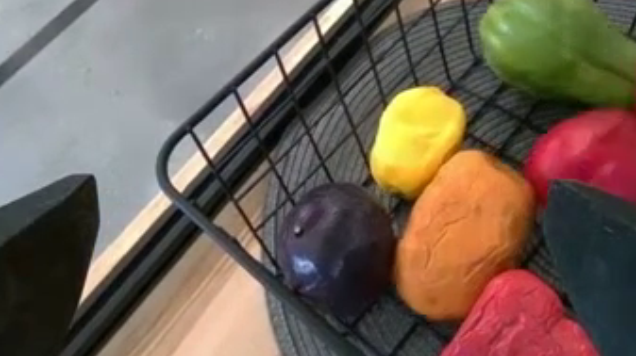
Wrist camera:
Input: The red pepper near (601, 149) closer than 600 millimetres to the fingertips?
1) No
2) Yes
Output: 2
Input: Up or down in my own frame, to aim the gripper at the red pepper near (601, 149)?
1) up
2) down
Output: 2
